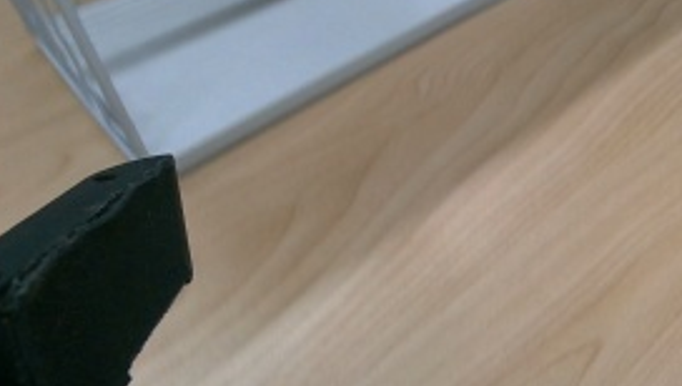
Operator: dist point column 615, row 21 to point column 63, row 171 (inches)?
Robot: 12.7 in
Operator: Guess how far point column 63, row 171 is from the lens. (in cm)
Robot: 27.9 cm
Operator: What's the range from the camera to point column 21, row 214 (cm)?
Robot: 26.3 cm
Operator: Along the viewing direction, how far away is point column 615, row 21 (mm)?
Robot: 323 mm
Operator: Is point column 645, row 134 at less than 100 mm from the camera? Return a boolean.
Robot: false
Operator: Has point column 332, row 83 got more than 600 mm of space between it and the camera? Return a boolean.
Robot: false
